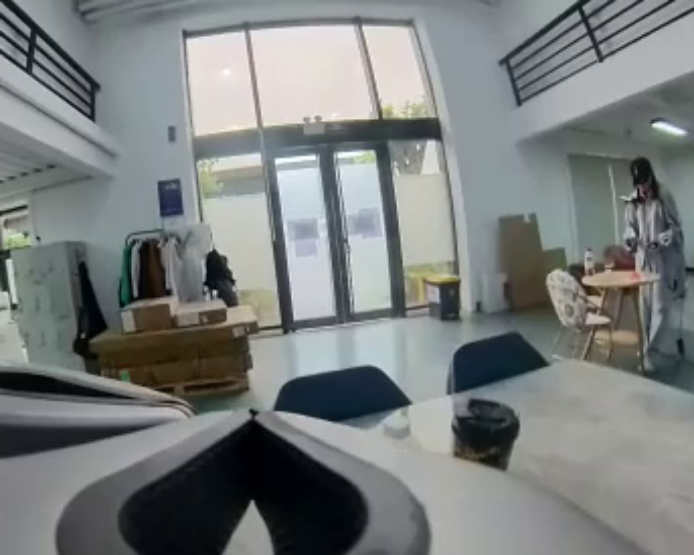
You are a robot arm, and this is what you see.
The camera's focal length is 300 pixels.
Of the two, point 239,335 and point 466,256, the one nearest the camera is point 239,335.
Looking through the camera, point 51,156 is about 1.89 m away.
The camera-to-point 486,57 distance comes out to 4.15 m.
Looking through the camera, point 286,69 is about 3.68 m away.
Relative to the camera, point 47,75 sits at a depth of 1.76 m.
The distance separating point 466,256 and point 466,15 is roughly 3.81 m.
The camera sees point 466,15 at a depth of 4.04 m.
